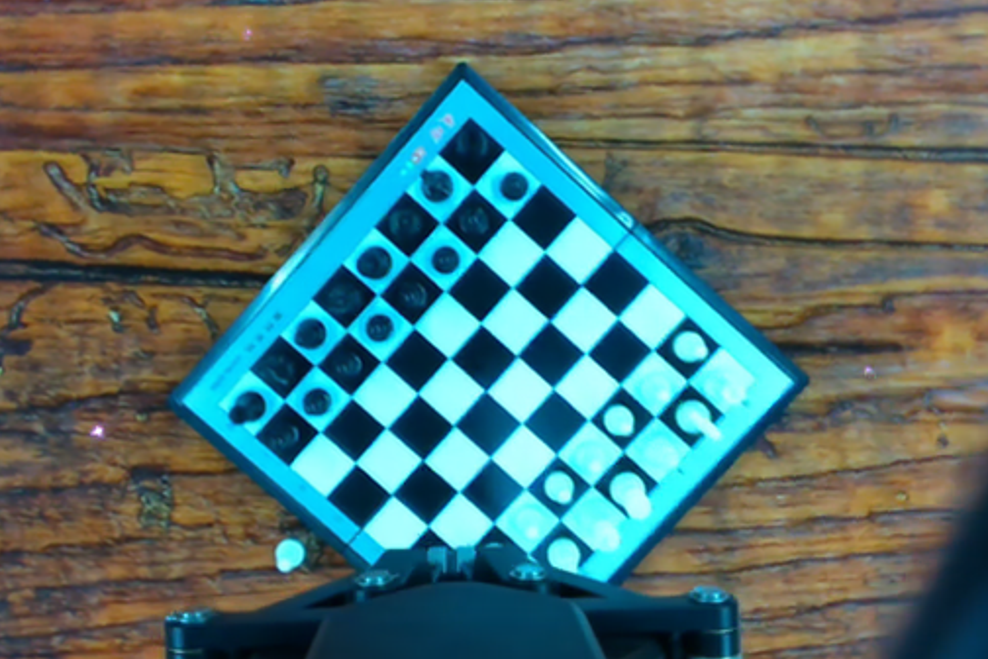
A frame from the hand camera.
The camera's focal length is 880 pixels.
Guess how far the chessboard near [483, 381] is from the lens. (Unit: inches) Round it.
about 16 inches
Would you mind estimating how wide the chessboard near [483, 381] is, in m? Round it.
about 0.22 meters
